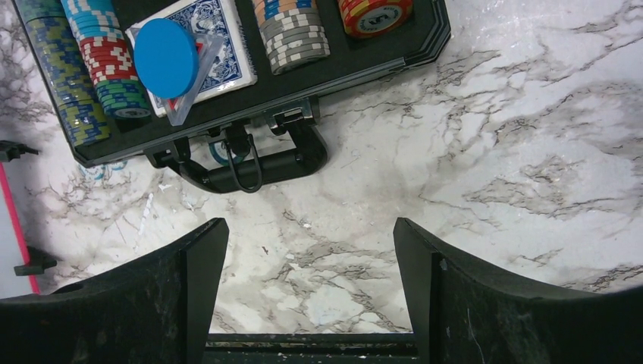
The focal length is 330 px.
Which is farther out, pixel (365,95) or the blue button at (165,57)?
Pixel (365,95) sits farther back.

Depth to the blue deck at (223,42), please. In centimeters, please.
It's about 21.3 cm away.

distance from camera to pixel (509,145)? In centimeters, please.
22.4 cm.

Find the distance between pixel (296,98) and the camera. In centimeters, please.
Looks like 21.4 cm.

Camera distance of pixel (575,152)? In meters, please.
It's about 0.212 m away.

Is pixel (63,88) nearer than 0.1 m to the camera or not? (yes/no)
No.

